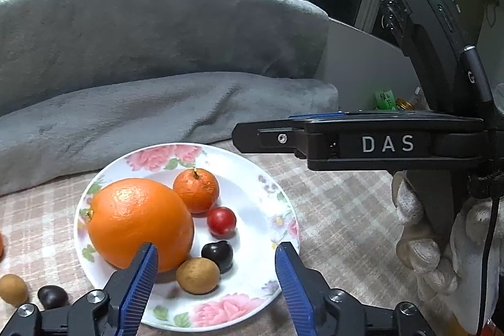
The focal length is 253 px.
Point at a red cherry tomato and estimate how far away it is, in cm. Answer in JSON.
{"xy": [221, 220], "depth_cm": 20.3}
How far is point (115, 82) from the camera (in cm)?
25.8
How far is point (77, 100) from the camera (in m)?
0.226
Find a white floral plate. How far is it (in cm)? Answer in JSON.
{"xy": [255, 179], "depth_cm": 24.1}
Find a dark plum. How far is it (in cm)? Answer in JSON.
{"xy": [52, 296], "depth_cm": 13.8}
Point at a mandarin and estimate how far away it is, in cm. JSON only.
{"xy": [196, 190], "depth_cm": 21.1}
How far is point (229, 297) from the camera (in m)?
0.160
